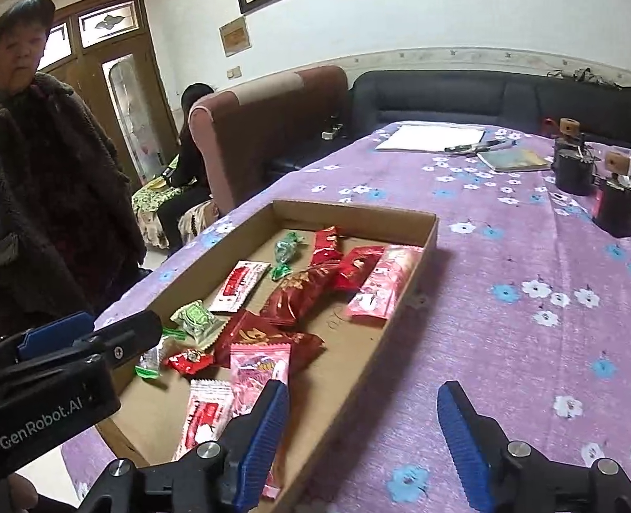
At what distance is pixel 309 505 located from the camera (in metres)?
0.134

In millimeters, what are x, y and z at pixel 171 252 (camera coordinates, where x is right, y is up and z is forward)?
(-937, 50, 1960)

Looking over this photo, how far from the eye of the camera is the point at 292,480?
119 mm

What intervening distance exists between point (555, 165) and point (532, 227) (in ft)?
0.640

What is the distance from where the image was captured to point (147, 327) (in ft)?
0.440

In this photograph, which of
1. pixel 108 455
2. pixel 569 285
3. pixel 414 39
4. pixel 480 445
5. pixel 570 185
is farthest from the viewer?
pixel 414 39

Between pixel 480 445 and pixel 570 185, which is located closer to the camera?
pixel 480 445

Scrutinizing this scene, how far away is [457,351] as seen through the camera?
7.69 inches

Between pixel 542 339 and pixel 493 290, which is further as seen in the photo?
pixel 493 290

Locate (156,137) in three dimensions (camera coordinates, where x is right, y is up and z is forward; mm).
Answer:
(-1600, 1213, 2808)

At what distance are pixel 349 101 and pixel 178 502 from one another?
1822 millimetres

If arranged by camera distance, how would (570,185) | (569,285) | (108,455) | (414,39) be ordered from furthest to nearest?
1. (414,39)
2. (570,185)
3. (569,285)
4. (108,455)

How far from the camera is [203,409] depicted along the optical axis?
18.6 cm

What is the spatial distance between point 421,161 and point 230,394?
450mm

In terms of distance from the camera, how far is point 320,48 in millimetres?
1764

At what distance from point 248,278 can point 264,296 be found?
0.027 metres

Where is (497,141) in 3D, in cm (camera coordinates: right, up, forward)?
(32.8, 22.9, 51.4)

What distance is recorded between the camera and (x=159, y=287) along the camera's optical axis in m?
0.343

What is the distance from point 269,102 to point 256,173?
34.0 cm

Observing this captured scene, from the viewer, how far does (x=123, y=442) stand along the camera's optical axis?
6.81 inches

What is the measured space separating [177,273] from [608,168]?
0.505 m

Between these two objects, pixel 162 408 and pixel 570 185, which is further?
pixel 570 185

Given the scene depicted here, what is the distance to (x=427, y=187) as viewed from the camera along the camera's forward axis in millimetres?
405
